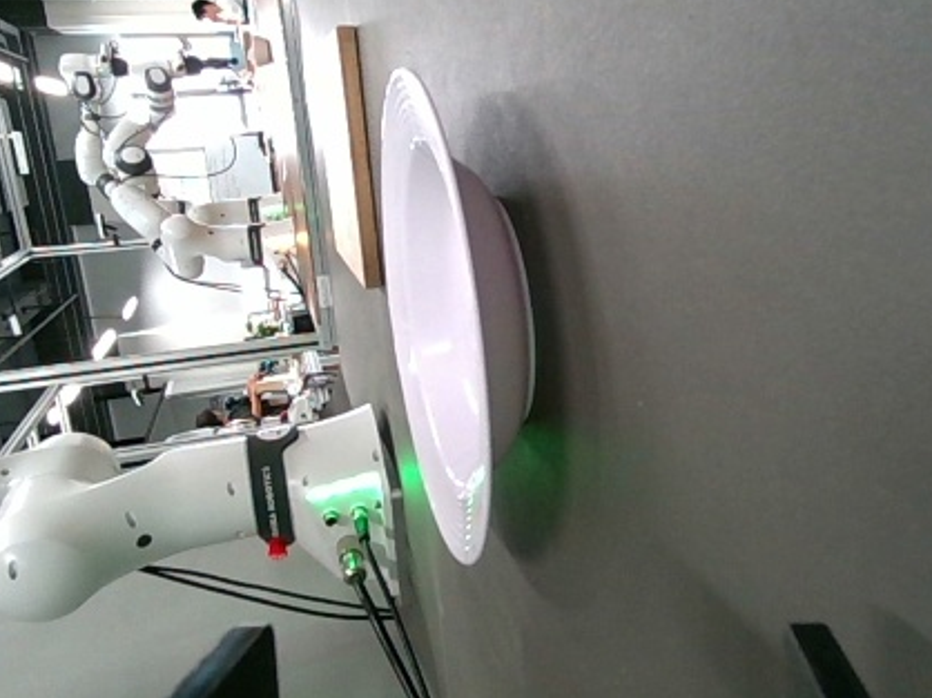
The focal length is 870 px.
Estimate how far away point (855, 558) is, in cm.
16.5
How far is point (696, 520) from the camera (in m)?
0.230
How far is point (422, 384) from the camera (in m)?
0.460
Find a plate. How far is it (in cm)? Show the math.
Location: (482, 395)
Edges: (436, 112), (486, 535)
Apparent size = √((486 − 436)² + (535 − 112)²) = 426 px
Physical size ≈ 15.5 cm
Distance = focal length × physical size ÷ apparent size = 870 × 15.5 ÷ 426 = 31.7 cm
